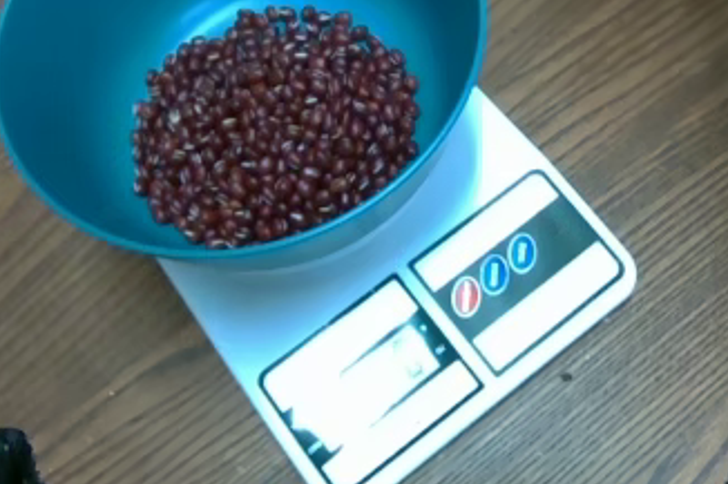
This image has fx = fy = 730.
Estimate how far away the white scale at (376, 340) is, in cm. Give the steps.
Actual span ≈ 15.2 cm
Opposite edges: (248, 395), (563, 178)
Apparent span = √((563 - 248)² + (395 - 178)²) = 383 px
Distance from the camera = focal length · actual span / apparent span = 730 · 15.2 / 383 = 29.0 cm
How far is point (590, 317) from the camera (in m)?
0.282
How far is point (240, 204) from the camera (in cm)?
26.8
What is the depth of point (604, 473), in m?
0.273
